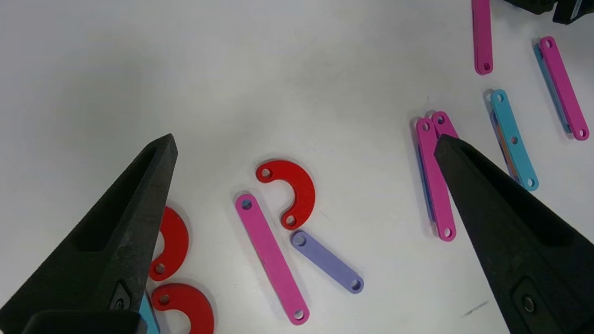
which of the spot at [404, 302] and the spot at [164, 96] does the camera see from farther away the spot at [404, 302]
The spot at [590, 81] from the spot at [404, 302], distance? 36.1 cm
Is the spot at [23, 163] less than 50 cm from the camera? yep
